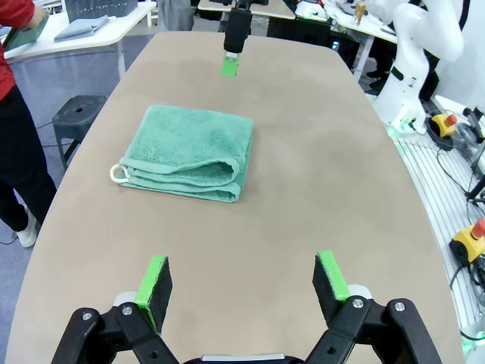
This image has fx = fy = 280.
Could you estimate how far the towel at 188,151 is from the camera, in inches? Roughly 16.0 inches.
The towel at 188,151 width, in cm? Roughly 18.2 centimeters.
